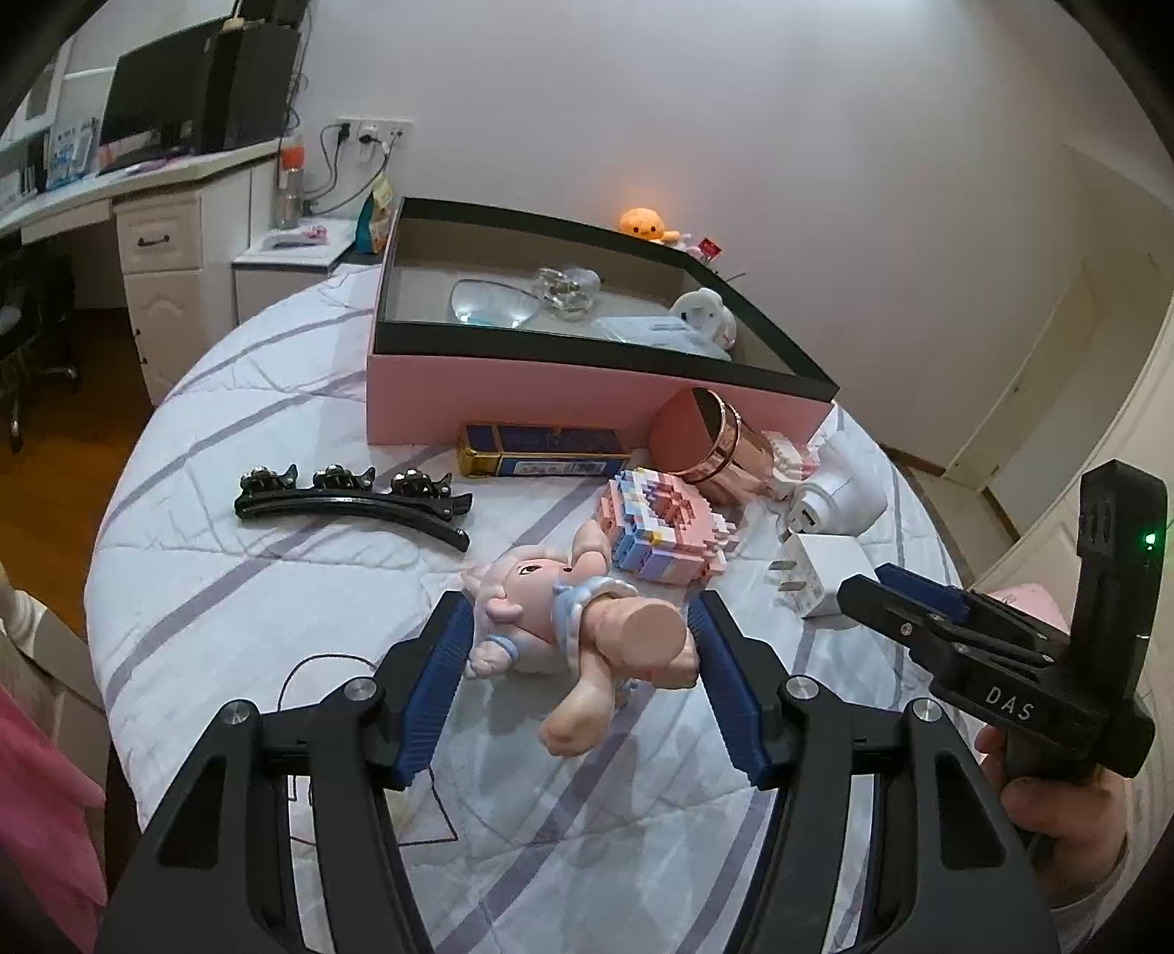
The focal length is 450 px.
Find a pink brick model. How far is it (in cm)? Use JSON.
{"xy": [666, 534], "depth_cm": 17.0}
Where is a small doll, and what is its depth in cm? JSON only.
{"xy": [548, 614], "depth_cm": 11.2}
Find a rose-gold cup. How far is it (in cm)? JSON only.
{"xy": [698, 439], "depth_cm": 20.5}
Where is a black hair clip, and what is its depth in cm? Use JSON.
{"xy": [417, 501], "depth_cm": 16.0}
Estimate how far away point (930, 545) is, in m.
0.279
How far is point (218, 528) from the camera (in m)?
0.128
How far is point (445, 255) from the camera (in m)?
0.334
